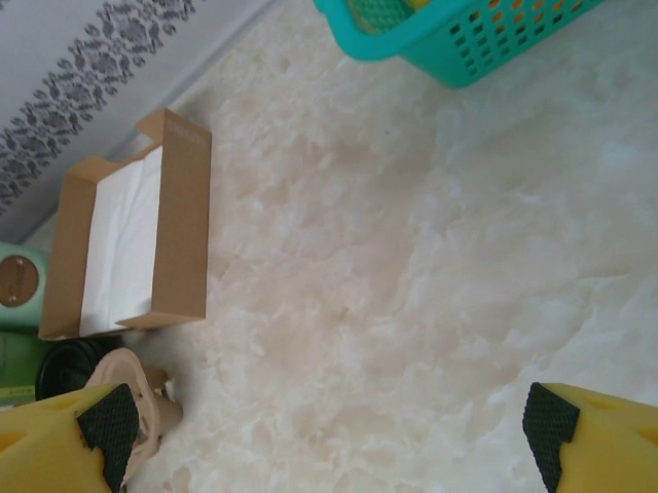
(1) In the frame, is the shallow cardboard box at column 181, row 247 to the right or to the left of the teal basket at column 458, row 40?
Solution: left
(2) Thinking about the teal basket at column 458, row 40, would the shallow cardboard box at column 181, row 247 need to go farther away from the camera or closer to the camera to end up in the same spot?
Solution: closer
